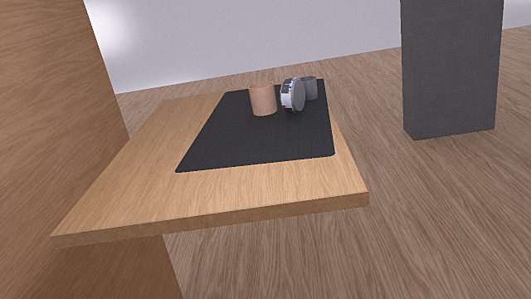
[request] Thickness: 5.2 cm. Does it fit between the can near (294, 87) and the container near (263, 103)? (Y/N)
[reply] N
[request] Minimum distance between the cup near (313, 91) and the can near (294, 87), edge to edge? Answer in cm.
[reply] 3.9
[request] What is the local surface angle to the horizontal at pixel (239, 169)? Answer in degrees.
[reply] 1
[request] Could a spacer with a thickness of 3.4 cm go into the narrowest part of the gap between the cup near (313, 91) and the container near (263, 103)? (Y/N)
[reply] Y
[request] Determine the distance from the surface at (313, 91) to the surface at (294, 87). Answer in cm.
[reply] 12.3
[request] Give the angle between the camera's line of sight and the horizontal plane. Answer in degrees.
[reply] 24
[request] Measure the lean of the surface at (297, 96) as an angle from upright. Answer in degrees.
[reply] 0
